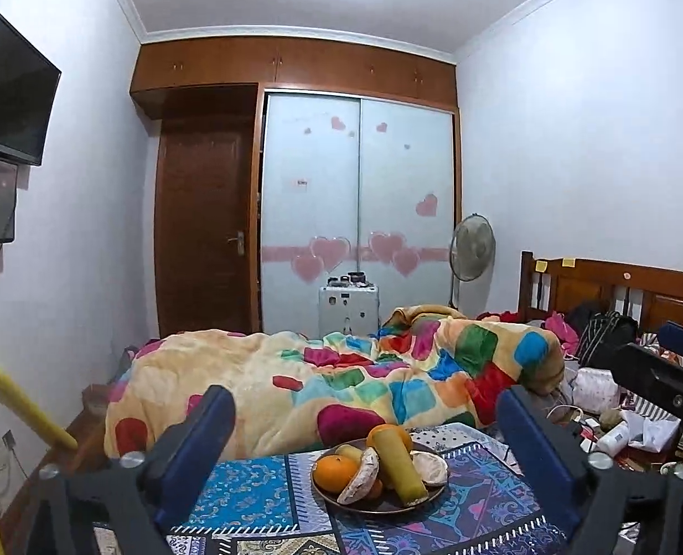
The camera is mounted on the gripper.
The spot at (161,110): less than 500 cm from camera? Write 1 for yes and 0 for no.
1
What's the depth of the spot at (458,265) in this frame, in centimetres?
197.2 cm.
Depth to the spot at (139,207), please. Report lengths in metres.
2.453 m.
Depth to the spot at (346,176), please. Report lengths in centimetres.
232.3 cm.
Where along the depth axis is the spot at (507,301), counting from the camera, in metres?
1.972 m.
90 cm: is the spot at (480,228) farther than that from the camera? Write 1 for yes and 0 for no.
1
